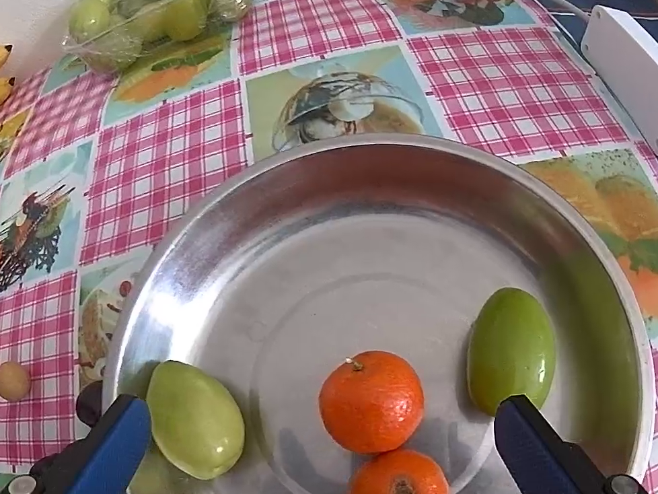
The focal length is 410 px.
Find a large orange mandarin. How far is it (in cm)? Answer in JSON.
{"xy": [372, 400], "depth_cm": 14.2}
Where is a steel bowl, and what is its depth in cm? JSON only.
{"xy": [338, 248], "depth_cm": 20.7}
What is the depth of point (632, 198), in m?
0.187
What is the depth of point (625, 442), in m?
0.121
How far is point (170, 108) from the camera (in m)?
0.280
